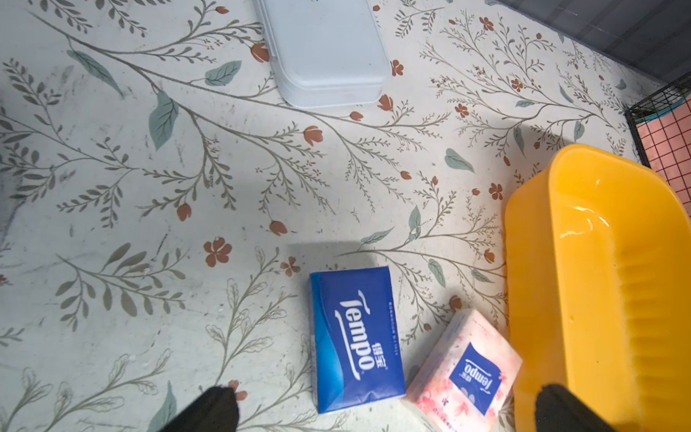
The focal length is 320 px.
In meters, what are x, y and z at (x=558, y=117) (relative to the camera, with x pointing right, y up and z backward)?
(0.241, 0.103, -0.336)

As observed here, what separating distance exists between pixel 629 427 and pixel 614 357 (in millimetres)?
51

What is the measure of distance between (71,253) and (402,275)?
0.652 feet

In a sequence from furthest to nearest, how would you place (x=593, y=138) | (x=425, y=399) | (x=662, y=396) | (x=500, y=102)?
(x=593, y=138) > (x=500, y=102) > (x=662, y=396) > (x=425, y=399)

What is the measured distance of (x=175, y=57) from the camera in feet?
0.793

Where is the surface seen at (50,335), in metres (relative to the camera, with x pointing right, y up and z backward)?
(-0.149, -0.057, -0.181)

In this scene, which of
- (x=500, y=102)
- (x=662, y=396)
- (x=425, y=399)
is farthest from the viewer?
(x=500, y=102)

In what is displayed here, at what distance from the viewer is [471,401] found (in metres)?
0.193

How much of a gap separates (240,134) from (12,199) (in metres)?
0.123

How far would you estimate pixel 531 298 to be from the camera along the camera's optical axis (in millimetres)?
218

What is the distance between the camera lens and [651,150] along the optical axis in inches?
13.60

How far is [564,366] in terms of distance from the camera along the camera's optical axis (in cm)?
17.4

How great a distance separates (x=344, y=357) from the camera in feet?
0.603

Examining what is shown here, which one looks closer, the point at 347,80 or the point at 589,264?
the point at 347,80

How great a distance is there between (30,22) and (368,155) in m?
0.227

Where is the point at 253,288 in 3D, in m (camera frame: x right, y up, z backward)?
(-0.057, -0.043, -0.210)

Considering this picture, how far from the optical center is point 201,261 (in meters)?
0.208

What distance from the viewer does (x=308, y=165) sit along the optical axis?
0.799ft

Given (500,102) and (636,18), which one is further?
(636,18)

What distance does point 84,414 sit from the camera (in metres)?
0.175

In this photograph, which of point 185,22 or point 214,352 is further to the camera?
point 185,22

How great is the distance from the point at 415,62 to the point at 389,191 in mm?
131

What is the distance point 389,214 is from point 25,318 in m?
0.214
